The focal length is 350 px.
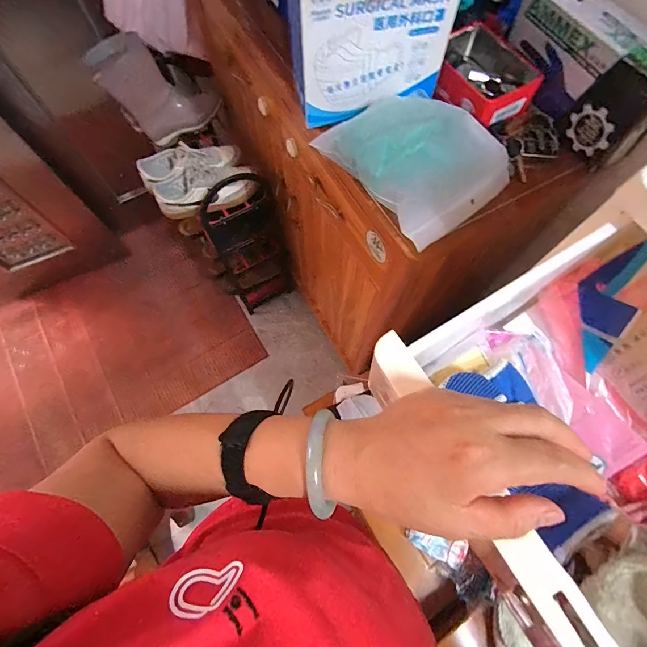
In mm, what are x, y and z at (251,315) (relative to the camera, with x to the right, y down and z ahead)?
(-301, -32, 1456)

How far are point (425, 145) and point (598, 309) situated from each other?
25.8 centimetres

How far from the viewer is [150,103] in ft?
3.265

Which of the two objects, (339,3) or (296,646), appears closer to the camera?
(296,646)

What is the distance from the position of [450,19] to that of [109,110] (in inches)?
51.49

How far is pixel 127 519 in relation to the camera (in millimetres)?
250

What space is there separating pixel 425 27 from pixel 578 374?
1.499ft

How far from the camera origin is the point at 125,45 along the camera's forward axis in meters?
0.881

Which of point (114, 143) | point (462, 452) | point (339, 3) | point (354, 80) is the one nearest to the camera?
point (462, 452)

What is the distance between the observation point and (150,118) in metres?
1.017

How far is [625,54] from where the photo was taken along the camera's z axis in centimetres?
41.3

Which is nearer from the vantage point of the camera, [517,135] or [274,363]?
[517,135]

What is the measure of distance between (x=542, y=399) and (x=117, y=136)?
1.584m

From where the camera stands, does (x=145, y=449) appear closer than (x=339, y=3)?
Yes

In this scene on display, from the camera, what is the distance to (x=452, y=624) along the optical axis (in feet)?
2.202

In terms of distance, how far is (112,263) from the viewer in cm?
153.3

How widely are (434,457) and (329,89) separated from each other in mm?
506

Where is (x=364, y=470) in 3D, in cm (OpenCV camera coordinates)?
(2.3, 8.4, 20.0)

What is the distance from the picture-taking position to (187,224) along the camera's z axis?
1.243 m

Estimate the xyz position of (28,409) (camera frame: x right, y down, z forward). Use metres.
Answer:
(-1.132, 0.330, 1.345)

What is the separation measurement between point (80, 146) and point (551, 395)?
61.25 inches

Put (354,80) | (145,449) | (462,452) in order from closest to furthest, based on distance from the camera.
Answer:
(462,452) → (145,449) → (354,80)

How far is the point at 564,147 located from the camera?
517 mm
